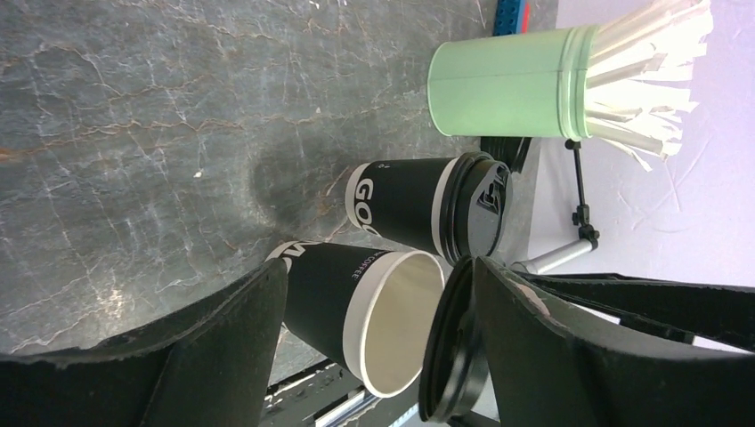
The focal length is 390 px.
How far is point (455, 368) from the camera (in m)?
0.169
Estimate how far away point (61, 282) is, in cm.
18.0
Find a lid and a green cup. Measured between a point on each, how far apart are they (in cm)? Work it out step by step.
Lid: at (454, 366), depth: about 16.9 cm
Green cup: at (507, 80), depth: about 36.3 cm
Gap across the image: about 21.3 cm
Depth gap = 36.3 - 16.9 = 19.4 cm
Total distance = sqrt(gap across the image^2 + depth gap^2) = sqrt(21.3^2 + 19.4^2) = 28.8 cm
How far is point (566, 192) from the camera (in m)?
0.804
